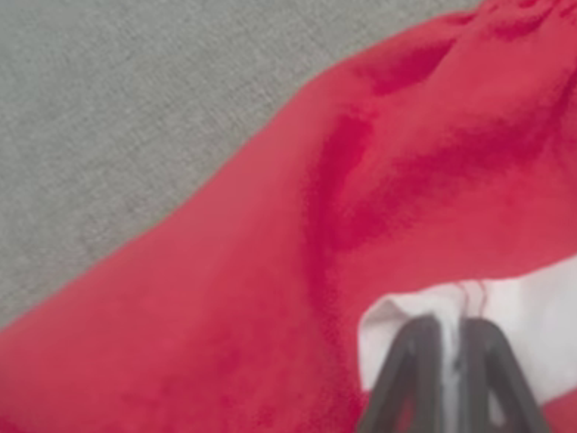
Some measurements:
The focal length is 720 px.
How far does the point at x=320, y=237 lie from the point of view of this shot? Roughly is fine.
0.11 m.

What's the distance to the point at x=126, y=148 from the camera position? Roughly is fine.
0.18 m.

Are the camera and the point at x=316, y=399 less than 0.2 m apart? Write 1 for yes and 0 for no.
1

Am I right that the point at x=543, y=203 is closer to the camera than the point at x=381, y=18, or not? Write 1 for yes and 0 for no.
1

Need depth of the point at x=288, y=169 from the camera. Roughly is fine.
0.12 m.

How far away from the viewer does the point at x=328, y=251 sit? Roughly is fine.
0.11 m.

